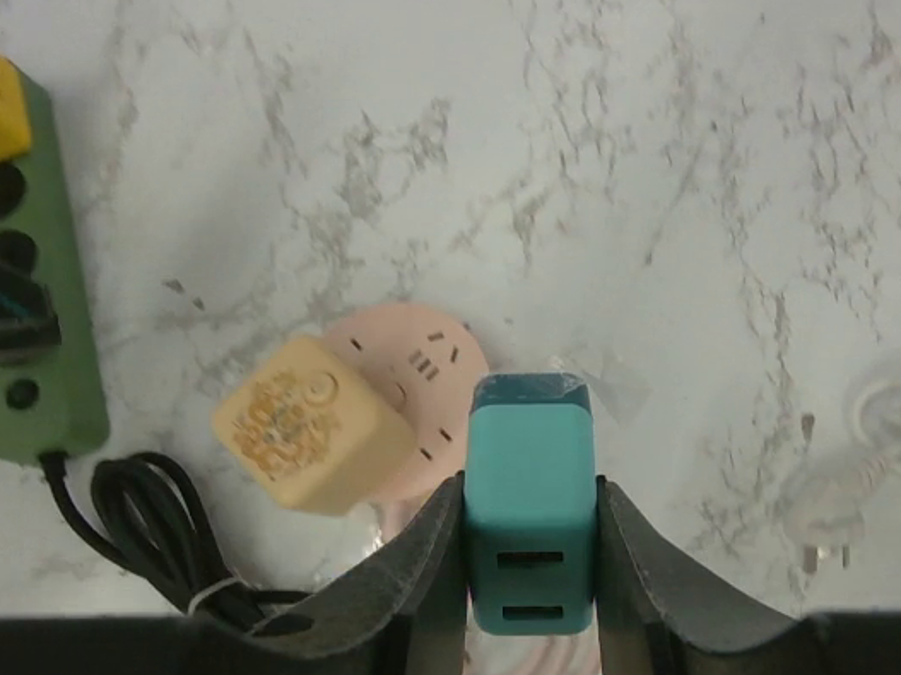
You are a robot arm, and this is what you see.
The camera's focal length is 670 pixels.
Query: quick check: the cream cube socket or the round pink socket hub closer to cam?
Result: the cream cube socket
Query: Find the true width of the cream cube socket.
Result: 72 mm
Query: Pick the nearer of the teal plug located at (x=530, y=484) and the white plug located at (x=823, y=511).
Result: the teal plug
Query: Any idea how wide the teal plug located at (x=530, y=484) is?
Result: 24 mm
